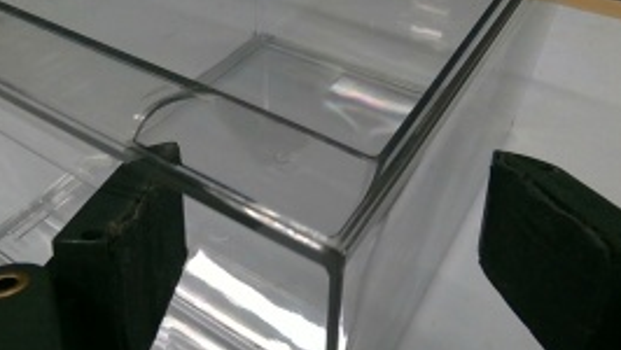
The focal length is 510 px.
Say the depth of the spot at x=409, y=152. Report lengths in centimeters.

6cm

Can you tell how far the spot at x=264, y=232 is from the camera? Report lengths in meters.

0.06m

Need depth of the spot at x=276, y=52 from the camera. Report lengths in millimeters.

298mm

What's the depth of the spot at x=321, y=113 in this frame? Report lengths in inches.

10in

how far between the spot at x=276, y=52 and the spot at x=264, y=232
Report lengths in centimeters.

25cm

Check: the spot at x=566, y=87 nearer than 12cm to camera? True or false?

False

